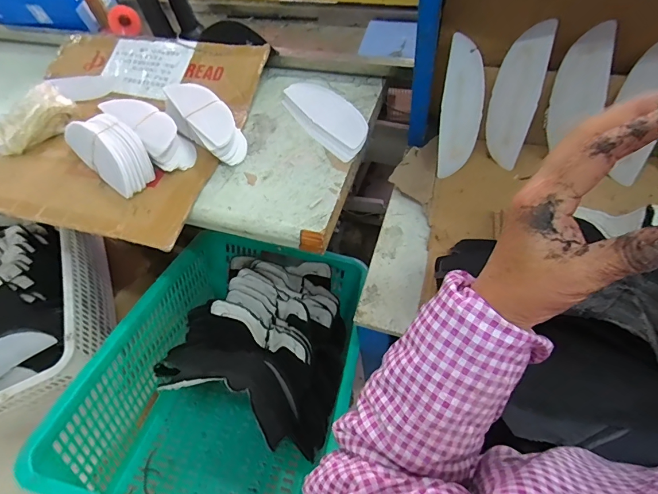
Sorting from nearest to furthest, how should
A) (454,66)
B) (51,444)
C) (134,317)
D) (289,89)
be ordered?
1. (51,444)
2. (454,66)
3. (134,317)
4. (289,89)

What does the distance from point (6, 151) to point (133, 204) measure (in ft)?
1.161

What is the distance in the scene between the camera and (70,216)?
65.9cm

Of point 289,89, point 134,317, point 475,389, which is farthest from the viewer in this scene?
point 289,89

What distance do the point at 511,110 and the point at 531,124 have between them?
0.044 metres

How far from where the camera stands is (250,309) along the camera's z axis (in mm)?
798

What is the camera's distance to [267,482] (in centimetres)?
71.2

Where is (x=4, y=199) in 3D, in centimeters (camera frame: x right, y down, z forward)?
(-59.7, -8.7, 69.6)

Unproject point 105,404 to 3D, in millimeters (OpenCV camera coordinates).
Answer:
(-375, 263, 635)

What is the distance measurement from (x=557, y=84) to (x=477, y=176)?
7.24 inches

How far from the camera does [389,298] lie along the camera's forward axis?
0.574 m

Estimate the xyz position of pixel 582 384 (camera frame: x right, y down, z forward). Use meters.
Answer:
(0.252, 0.137, 0.376)

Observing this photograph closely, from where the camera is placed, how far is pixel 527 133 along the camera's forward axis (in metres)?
0.656

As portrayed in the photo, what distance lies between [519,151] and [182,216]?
587 mm

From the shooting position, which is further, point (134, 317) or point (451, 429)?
point (134, 317)

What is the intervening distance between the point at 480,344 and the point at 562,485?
9.5cm

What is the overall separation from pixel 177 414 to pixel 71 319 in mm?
289

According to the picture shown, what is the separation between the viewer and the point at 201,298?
2.998 ft

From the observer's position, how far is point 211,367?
70.1cm

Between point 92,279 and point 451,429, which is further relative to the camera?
point 92,279

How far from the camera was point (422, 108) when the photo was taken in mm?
673

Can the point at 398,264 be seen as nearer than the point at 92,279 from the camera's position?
Yes

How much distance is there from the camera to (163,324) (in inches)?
30.76
